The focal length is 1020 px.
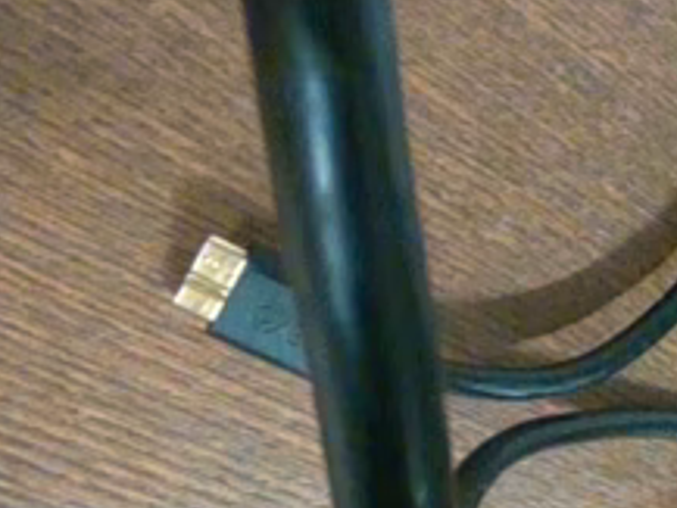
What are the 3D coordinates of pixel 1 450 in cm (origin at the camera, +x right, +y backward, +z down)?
(-4.8, -14.9, 2.9)

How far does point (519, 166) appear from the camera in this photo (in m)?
0.180

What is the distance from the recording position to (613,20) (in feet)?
0.614

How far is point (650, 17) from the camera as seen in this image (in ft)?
0.624

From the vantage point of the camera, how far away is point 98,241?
6.08 inches

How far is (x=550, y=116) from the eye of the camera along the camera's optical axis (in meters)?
0.182

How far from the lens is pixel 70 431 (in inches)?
5.99

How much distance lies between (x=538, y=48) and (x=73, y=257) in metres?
0.088

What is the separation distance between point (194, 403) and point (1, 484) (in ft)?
0.099

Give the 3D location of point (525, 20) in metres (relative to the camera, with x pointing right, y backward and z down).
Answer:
(0.033, -0.181, -0.041)

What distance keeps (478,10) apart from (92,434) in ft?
0.312

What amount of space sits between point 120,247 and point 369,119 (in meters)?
0.100

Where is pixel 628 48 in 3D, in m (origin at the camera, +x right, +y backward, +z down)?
(0.054, -0.189, -0.038)

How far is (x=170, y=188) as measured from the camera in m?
0.158

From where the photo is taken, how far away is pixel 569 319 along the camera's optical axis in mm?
183

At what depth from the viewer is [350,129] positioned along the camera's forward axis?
61 mm

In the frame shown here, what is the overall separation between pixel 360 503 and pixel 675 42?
0.150 m
